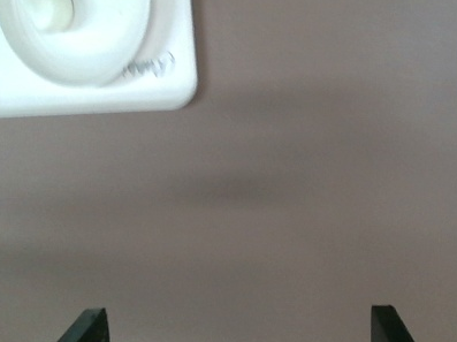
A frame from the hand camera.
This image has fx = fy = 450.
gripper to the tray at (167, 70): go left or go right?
Looks like left.
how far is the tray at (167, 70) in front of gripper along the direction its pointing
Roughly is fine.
Close to 0.35 meters.
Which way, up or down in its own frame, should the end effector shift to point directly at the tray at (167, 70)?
Shift up.
